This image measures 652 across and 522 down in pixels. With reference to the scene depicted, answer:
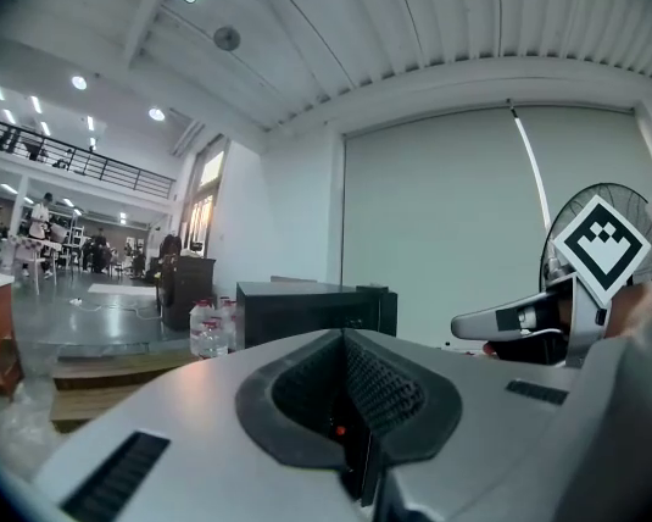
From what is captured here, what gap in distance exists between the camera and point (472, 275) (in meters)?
1.271

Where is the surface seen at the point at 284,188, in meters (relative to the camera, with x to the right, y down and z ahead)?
(-0.538, -0.912, 2.213)

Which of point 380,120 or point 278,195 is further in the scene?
point 278,195

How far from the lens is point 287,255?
6.806 ft

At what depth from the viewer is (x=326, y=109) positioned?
1837 millimetres

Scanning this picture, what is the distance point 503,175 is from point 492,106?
85.3 cm

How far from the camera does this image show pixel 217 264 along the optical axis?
3034 mm

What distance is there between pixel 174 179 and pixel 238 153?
16.342 feet

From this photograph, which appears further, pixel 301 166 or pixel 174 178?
pixel 174 178

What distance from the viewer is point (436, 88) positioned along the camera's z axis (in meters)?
1.165

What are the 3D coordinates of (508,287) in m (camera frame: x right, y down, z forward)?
(1.460, 0.256, 1.091)

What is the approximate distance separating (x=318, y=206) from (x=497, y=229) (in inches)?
67.32

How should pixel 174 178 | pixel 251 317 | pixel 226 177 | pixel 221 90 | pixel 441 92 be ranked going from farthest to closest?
pixel 174 178, pixel 226 177, pixel 221 90, pixel 441 92, pixel 251 317

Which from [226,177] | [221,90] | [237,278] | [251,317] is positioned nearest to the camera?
[251,317]

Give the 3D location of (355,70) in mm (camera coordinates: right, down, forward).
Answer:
(269, -2032, 1356)

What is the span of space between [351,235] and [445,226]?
3.067 ft

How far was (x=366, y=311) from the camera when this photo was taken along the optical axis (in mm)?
598

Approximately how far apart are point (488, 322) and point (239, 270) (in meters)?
2.856

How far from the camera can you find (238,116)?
79.77 inches

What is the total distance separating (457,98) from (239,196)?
328.9 centimetres

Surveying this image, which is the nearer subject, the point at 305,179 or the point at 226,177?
the point at 305,179

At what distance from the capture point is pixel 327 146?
1.900 m

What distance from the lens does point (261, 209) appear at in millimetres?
2437
